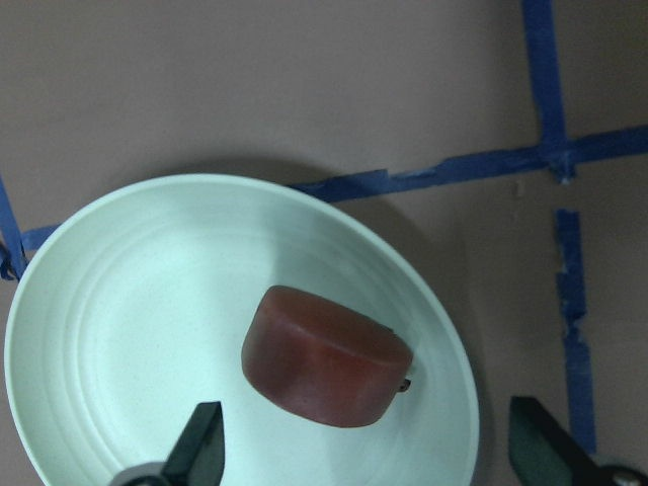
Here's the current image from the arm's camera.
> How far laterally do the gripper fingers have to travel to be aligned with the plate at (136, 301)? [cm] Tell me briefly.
9.9 cm to the left.
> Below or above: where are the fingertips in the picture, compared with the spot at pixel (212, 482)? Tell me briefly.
In the picture, the fingertips are above the spot at pixel (212, 482).
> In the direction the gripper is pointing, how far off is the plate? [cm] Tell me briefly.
5.7 cm.
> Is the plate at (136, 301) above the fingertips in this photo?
Yes.
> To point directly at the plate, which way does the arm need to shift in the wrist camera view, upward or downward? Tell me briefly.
Move up in the image.
